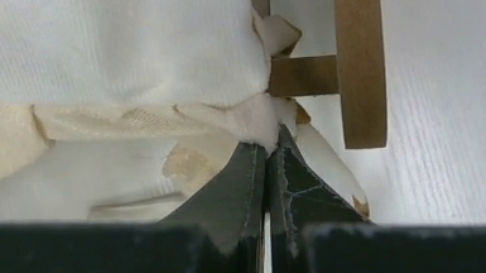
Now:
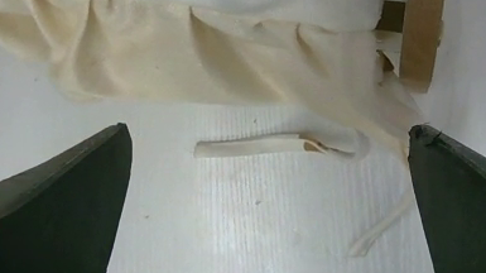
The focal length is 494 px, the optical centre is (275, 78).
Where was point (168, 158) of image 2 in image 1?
hidden
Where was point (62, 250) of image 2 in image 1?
on the gripper
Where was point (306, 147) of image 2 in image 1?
hidden
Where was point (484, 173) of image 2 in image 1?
on the gripper
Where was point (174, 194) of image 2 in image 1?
out of view
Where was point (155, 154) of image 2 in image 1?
hidden
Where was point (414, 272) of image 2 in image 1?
out of view
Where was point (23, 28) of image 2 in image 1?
out of view
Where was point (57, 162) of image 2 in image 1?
on the gripper
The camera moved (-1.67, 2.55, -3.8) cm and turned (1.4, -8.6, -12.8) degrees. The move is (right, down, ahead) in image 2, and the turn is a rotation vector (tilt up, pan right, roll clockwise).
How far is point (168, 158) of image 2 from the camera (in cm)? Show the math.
Same point in image 1: hidden, so can't triangulate
Depth ≈ 34.5 cm
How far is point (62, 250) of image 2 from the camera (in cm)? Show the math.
Same point in image 1: it moves with the camera, so can't triangulate
Depth ≈ 10.2 cm
